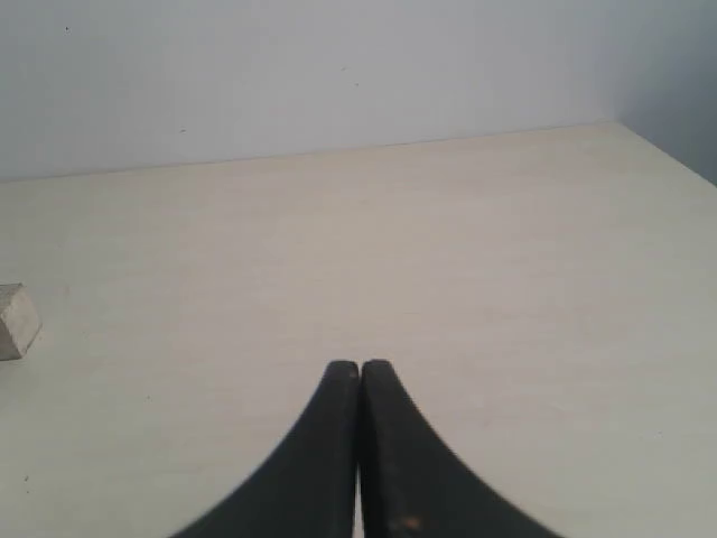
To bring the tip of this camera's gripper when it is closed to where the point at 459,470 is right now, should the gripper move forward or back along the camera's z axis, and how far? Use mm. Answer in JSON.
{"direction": "back", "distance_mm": 43}

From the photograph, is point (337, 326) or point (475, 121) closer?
point (337, 326)

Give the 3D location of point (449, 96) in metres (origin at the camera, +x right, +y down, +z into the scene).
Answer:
(0.108, -0.176, 0.647)

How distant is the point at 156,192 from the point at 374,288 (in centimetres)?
29.8

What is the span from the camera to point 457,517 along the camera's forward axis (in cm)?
6.5

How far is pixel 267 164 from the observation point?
25.50 inches

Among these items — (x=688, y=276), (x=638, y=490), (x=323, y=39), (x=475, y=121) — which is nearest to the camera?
(x=638, y=490)

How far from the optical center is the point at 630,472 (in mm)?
299

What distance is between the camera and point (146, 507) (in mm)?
296

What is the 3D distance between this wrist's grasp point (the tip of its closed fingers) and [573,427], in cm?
25.0

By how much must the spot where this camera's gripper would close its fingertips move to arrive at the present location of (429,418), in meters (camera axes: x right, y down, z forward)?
(0.044, 0.071, 0.213)

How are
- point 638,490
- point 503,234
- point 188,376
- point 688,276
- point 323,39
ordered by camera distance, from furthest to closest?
point 323,39 → point 503,234 → point 688,276 → point 188,376 → point 638,490

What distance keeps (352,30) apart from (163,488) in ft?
1.55

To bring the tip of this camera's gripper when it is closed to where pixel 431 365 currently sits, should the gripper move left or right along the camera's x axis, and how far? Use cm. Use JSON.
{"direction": "right", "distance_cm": 5.0}

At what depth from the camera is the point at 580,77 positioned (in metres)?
0.66

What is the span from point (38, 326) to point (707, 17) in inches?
29.28

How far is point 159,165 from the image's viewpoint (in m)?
0.66

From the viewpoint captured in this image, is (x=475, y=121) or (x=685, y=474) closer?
(x=685, y=474)

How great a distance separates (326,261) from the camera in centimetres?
47.6

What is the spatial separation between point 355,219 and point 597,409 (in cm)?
27.6

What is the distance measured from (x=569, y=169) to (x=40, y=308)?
0.52 m

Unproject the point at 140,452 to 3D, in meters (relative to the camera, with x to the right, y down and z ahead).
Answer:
(-0.126, 0.119, 0.325)

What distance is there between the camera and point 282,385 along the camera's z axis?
0.36 meters

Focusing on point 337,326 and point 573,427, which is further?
point 337,326

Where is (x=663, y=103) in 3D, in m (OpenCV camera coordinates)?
(0.380, -0.179, 0.691)

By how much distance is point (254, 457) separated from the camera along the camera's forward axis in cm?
31.7

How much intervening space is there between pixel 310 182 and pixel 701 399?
406 millimetres
